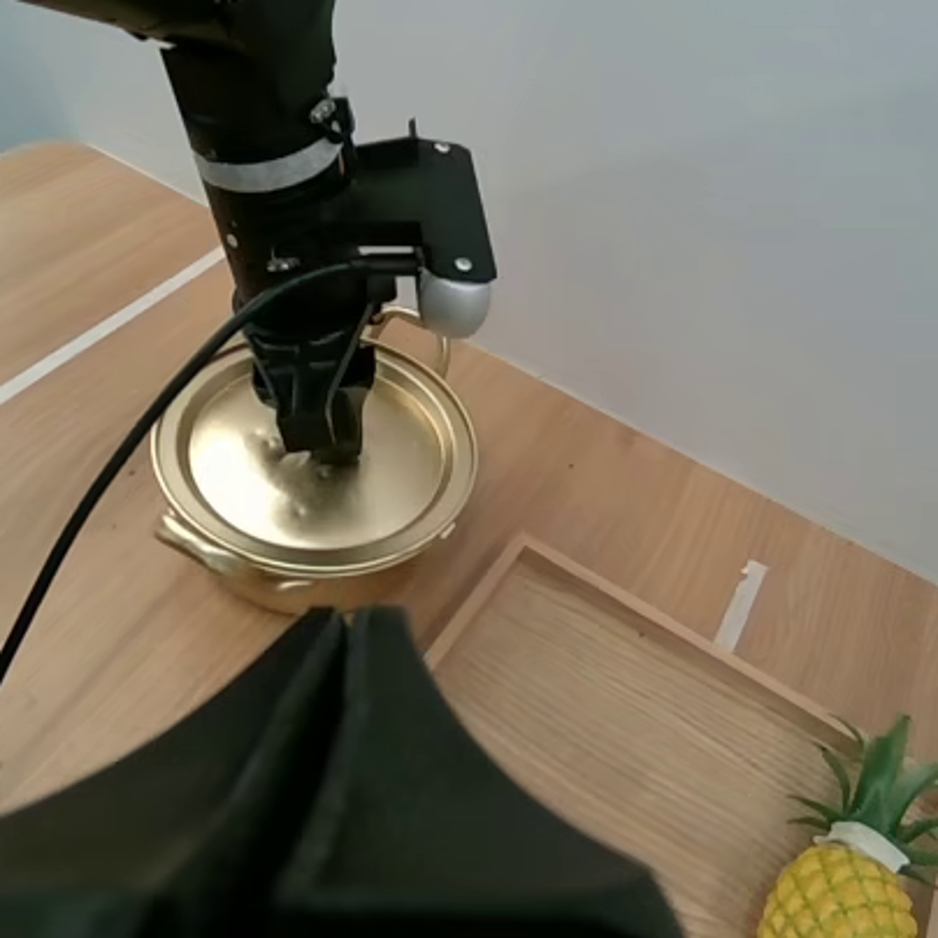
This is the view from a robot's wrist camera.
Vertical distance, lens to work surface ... 42.4cm.
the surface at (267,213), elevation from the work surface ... 23.0cm.
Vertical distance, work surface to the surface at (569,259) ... 10.2cm.
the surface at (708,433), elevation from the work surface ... 2.4cm.
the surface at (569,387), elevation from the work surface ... 0.0cm.
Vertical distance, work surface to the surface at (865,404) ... 9.8cm.
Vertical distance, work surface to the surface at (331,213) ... 22.8cm.
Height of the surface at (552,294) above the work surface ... 7.1cm.
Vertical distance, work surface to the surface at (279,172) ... 24.7cm.
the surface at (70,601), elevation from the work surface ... 0.0cm.
